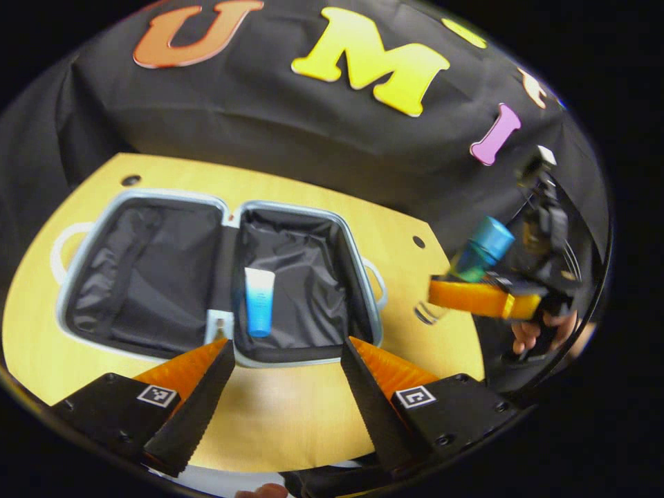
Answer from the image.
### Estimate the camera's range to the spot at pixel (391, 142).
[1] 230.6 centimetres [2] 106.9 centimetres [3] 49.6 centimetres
3

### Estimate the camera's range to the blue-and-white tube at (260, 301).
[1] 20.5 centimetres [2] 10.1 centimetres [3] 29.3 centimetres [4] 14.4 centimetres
3

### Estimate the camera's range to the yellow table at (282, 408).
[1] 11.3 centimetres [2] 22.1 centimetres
2

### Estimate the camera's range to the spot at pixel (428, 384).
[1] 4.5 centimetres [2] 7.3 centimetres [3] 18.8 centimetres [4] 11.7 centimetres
2

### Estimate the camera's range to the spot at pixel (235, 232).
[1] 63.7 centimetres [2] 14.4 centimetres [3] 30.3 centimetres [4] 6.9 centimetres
3

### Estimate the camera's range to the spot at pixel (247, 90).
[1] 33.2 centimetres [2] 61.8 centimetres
1

